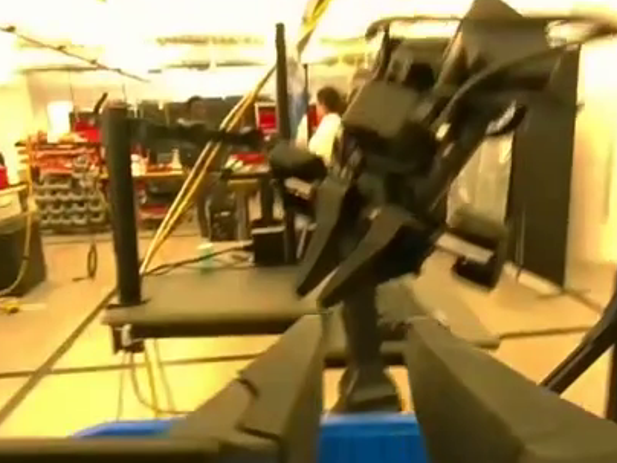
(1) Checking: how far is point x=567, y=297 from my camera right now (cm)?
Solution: 343 cm
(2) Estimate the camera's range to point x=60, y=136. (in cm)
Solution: 496 cm
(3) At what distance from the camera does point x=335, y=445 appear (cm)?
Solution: 48 cm
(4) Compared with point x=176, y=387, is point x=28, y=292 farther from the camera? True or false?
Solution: true
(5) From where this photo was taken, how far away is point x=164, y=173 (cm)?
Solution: 487 cm
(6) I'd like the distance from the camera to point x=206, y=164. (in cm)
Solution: 116 cm
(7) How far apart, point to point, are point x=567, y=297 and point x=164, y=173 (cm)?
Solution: 369 cm
